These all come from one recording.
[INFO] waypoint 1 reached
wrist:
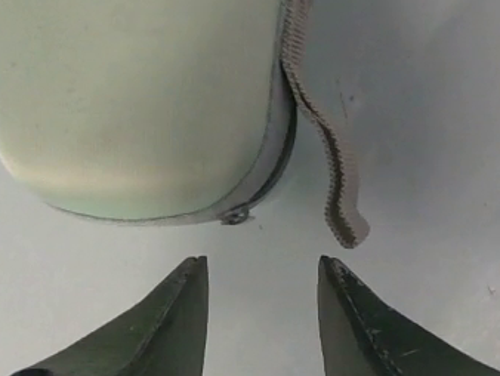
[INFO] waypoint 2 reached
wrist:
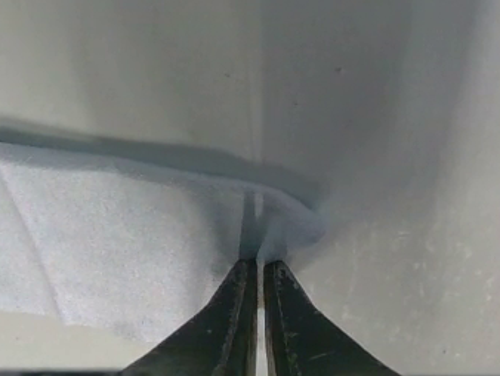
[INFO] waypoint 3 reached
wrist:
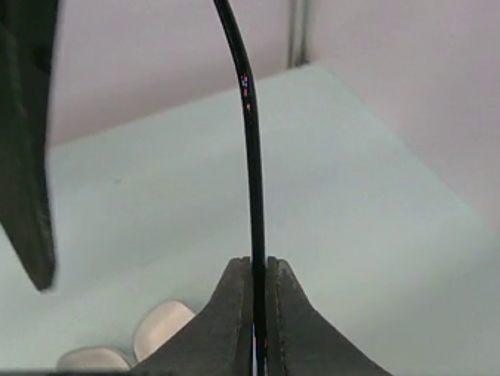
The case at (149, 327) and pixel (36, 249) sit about 0.41 m from each other.
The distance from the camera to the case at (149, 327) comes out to 0.60 m.
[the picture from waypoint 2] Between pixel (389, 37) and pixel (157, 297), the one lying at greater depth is pixel (157, 297).
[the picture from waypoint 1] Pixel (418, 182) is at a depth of 0.16 m.
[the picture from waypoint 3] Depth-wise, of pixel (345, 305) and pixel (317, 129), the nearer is pixel (345, 305).
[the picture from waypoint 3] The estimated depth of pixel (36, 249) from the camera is 0.21 m.
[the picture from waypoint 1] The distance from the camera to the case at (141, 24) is 0.14 m.
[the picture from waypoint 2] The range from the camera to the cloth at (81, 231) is 0.16 m.
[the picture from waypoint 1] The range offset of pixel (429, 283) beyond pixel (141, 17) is 0.03 m.
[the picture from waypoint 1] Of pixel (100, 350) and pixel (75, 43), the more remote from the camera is pixel (75, 43).
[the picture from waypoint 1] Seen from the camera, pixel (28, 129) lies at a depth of 0.14 m.
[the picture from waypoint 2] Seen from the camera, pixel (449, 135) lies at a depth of 0.11 m.
